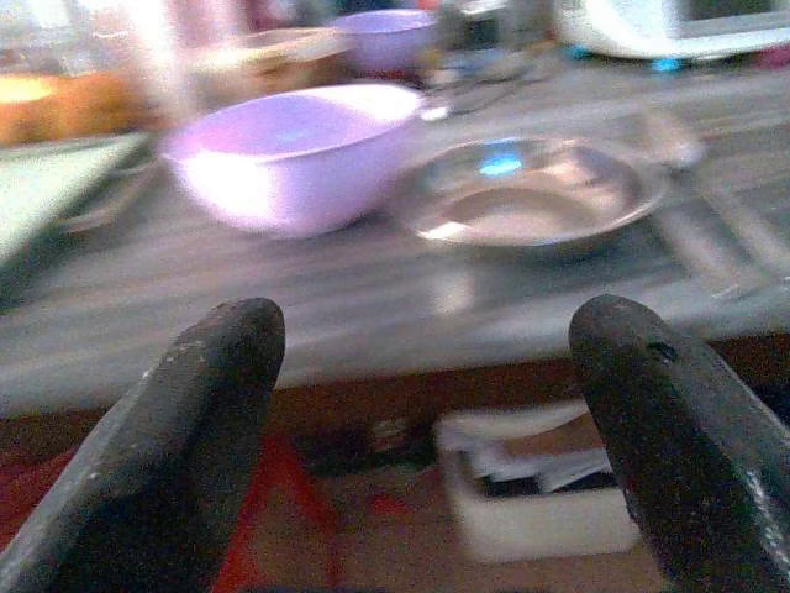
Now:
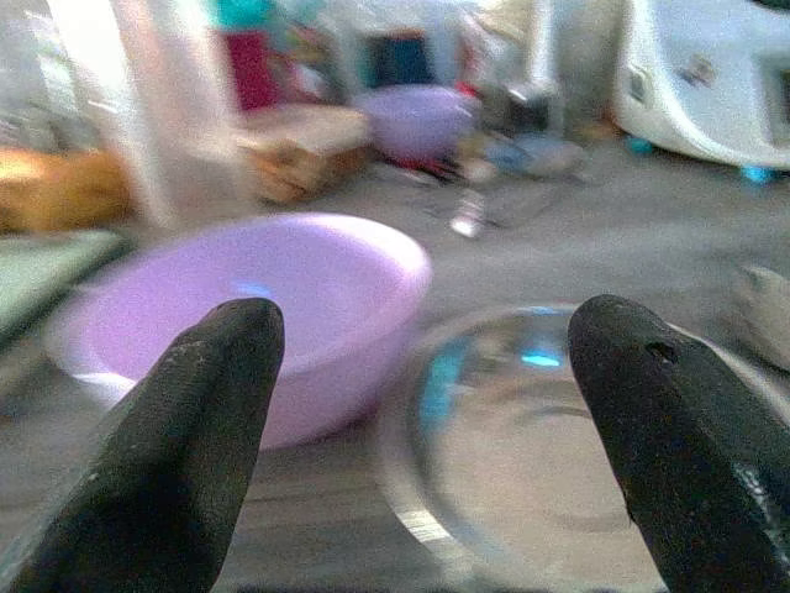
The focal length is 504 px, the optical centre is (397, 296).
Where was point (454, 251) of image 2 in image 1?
[426, 128]
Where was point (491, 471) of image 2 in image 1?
[467, 231]
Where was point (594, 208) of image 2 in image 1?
[536, 96]
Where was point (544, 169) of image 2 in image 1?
[496, 73]
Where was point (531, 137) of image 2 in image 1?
[483, 49]
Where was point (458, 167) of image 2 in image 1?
[422, 77]
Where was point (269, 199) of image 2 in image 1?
hidden
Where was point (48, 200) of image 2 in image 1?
[66, 112]
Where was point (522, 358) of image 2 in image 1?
[484, 174]
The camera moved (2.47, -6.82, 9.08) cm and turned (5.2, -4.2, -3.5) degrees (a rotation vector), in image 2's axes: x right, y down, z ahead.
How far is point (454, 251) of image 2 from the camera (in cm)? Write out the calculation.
Match in image 1: (426, 128)
Lens distortion: small
Corrected for the turn = (426, 128) rotated by (-5.2, 4.2, 3.5) degrees = (471, 180)
Shift in y = 180 - 251 = -71 px
Pixels from centre = 180 - 296 = -116 px
Depth = (focal length * move down - pixels from centre * move ahead) / shift = (504 * (-6.82) - (-116) * 9.08) / (-71) = (-3437.28 - (-1053.28)) / (-71) = -2384 / (-71) = 33.6 cm
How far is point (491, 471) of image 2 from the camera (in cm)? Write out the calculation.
Match in image 1: (467, 231)
Lens distortion: small
Corrected for the turn = (467, 231) rotated by (-5.2, 4.2, 3.5) degrees = (507, 282)
Shift in y = 282 - 471 = -189 px
Pixels from centre = 282 - 296 = -14 px
Depth = (focal length * move down - pixels from centre * move ahead) / shift = (504 * (-6.82) - (-14) * 9.08) / (-189) = (-3437.28 - (-127.12)) / (-189) = -3310.16 / (-189) = 17.5 cm
